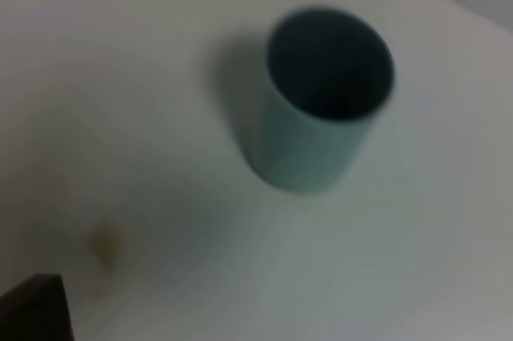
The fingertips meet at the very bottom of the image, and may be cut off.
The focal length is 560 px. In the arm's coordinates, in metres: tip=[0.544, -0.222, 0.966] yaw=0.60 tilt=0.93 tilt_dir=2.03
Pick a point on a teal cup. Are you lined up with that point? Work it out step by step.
Teal cup: at (318, 105)
Where the gripper would land if lowered straight down: below the image
Offset right in the image ≈ 0.042 m
Offset up in the image ≈ 0.181 m
Image right, in the arm's axes = (cos(yaw), sin(yaw)) = (cos(0.60), sin(0.60)) = (0.825, 0.565)
Image up, in the arm's axes = (-sin(yaw), cos(yaw)) = (-0.565, 0.825)
Move = offset right · image right + offset up · image up = 0.042 · (0.825, 0.565) + 0.181 · (-0.565, 0.825) = (-0.068, 0.173) m
New position = tip + move = (0.544, -0.222) + (-0.068, 0.173) = (0.476, -0.049) m
Distance to move = √((-0.068)² + 0.173²) = 0.186 m
Lined up (within 0.02 m)? 0.186 ≥ 0.02, so no
